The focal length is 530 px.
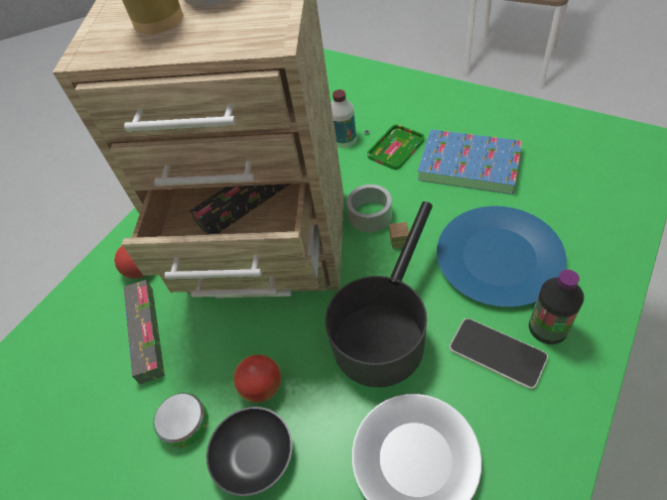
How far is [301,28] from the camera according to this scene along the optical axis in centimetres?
68.6

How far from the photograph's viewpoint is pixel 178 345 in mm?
1008

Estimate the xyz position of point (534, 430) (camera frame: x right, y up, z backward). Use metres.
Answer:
(0.319, -0.286, -0.840)

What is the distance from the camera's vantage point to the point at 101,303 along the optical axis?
1089 millimetres

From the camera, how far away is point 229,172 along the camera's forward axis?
78.2 cm

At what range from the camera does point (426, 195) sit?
45.91 inches

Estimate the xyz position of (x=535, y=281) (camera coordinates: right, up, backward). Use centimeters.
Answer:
(37.9, -5.9, -99.4)

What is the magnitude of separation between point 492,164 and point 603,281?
340 millimetres

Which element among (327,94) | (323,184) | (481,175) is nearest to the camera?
(323,184)

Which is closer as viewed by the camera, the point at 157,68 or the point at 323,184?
the point at 157,68

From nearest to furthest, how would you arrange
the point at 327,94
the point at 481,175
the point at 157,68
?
the point at 157,68 → the point at 327,94 → the point at 481,175

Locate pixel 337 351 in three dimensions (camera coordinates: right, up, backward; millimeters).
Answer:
(7, -165, -865)

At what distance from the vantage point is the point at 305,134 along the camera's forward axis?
28.87 inches

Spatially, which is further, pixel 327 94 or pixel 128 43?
pixel 327 94

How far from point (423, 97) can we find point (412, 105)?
4.2 centimetres

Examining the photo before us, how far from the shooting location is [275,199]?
0.91 m

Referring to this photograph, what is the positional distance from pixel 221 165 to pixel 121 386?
18.66 inches

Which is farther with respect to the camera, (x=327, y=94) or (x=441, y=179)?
(x=441, y=179)

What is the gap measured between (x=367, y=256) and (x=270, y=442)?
1.336 ft

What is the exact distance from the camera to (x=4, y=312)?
2.18 meters

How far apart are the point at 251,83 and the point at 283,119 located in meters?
0.06

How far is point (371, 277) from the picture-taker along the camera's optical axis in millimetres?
937

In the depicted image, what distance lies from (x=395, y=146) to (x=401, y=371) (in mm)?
595
